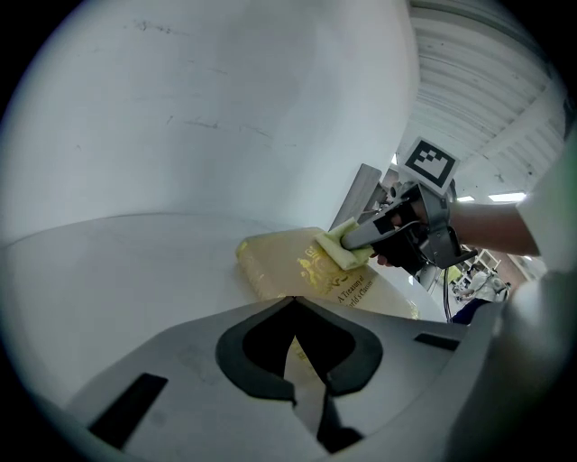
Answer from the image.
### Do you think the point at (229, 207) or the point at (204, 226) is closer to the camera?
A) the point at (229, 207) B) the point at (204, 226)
B

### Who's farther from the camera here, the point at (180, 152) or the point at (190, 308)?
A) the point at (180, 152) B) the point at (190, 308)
A

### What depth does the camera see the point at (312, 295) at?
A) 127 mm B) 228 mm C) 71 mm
A

